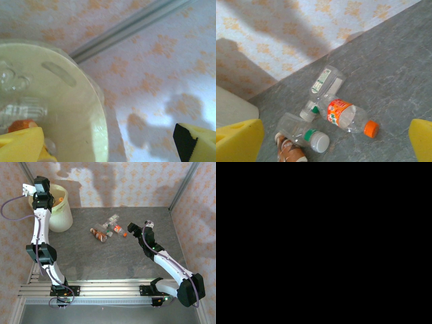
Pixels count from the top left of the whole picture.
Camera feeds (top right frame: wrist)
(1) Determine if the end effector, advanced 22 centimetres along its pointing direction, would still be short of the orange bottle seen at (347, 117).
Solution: No
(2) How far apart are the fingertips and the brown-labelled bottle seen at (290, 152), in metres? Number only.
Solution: 0.299
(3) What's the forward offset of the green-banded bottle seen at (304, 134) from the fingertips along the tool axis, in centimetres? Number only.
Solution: 17.7
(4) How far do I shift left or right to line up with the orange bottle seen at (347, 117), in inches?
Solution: right: 1.0
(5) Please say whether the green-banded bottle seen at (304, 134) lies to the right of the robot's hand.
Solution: No
